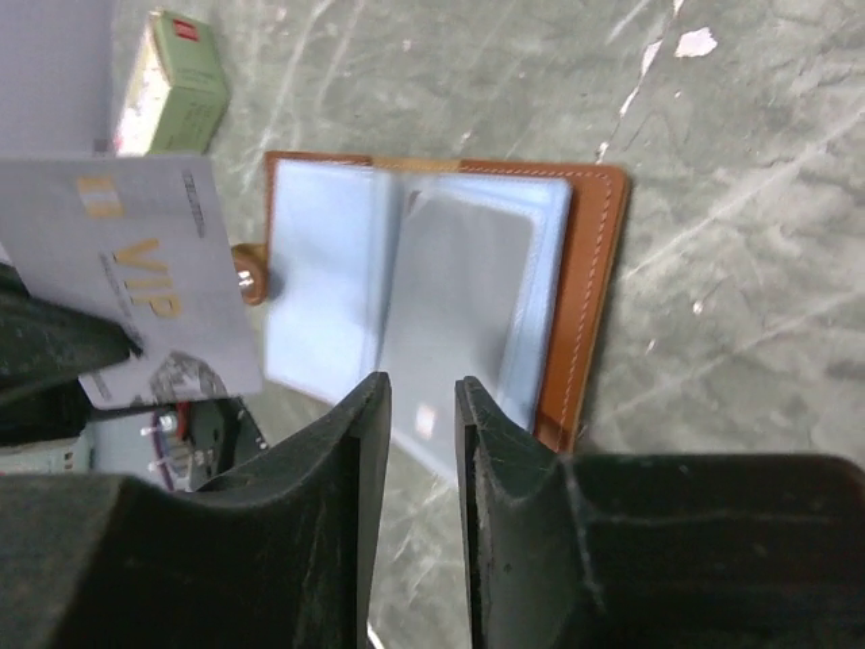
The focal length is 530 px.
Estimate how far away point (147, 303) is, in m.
0.151
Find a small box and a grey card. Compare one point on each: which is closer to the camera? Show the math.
Small box: pixel (176, 102), depth: about 29.0 cm
Grey card: pixel (461, 250), depth: about 16.7 cm
Depths: 16.7 < 29.0
Closer: grey card
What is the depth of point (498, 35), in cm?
16.0
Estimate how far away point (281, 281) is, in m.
0.223
